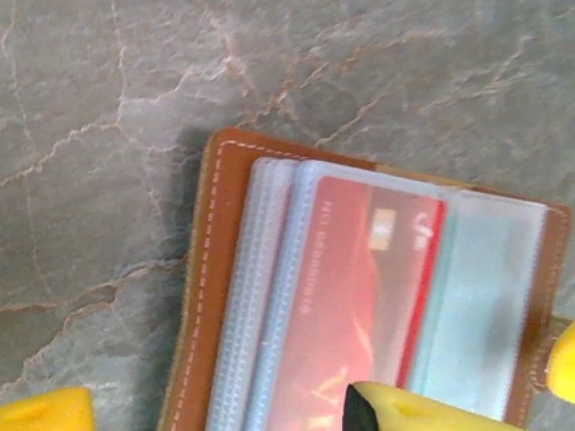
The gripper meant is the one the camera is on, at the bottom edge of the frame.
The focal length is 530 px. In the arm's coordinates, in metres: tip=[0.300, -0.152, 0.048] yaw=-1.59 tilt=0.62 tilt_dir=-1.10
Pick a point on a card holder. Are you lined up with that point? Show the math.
Card holder: pixel (216, 256)
Spot straight below the gripper: (138, 341)
Gap right in the image ≈ 0.016 m
Gap up in the image ≈ 0.021 m
Image right, in the arm's axes = (cos(yaw), sin(yaw)) = (cos(-1.59), sin(-1.59)) = (-0.019, -1.000)
Image up, in the arm's axes = (-sin(yaw), cos(yaw)) = (1.000, -0.019)
Move = gap right * image right + gap up * image up = 0.016 * (-0.019, -1.000) + 0.021 * (1.000, -0.019) = (0.021, -0.016) m
Goal = tip + move = (0.300, -0.152) + (0.021, -0.016) = (0.321, -0.168) m
Distance to move = sqrt(0.021^2 + (-0.016)^2) = 0.026 m
Lined up (within 0.02 m)? 0.026 >= 0.02, so no
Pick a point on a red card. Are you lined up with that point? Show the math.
Red card: pixel (365, 309)
Spot straight below the gripper: (138, 341)
Gap right in the image ≈ 0.056 m
Gap up in the image ≈ 0.002 m
Image right, in the arm's axes = (cos(yaw), sin(yaw)) = (cos(-1.59), sin(-1.59)) = (-0.019, -1.000)
Image up, in the arm's axes = (-sin(yaw), cos(yaw)) = (1.000, -0.019)
Move = gap right * image right + gap up * image up = 0.056 * (-0.019, -1.000) + 0.002 * (1.000, -0.019) = (0.001, -0.056) m
Goal = tip + move = (0.300, -0.152) + (0.001, -0.056) = (0.301, -0.208) m
Distance to move = sqrt(0.001^2 + (-0.056)^2) = 0.056 m
Lined up (within 0.02 m)? 0.056 >= 0.02, so no
